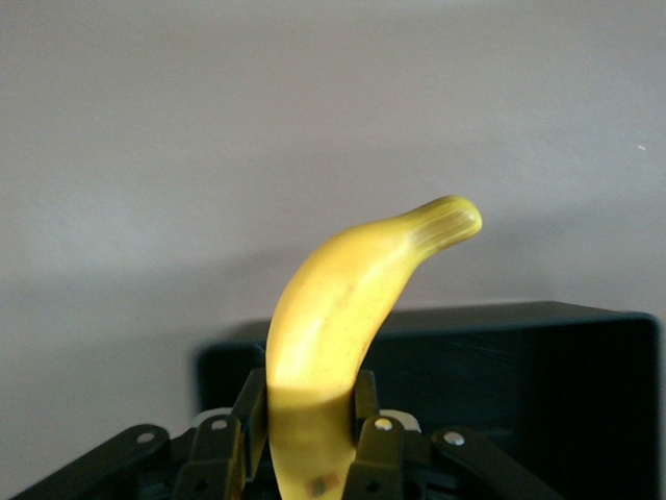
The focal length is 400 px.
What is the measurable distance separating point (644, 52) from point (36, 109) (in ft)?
1.78

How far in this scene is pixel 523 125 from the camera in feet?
1.19

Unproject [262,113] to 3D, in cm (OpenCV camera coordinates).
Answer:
(-6.5, -12.5, 35.5)

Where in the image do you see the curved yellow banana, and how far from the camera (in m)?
[343, 313], 0.130 m

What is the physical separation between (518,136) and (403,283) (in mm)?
288

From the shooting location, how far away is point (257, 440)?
0.13 metres

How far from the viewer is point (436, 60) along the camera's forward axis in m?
0.36

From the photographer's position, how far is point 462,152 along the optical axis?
36.2cm

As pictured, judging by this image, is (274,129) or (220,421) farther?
(274,129)

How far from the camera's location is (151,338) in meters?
0.36

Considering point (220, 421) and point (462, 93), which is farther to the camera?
point (462, 93)

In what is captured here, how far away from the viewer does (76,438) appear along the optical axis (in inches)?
14.46

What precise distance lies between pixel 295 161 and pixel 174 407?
0.818ft

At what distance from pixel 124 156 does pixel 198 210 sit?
3.16 inches

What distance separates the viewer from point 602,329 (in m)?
0.33

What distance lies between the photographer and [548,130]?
1.189 feet

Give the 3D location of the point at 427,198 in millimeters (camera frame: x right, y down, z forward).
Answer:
(82, -50, 363)
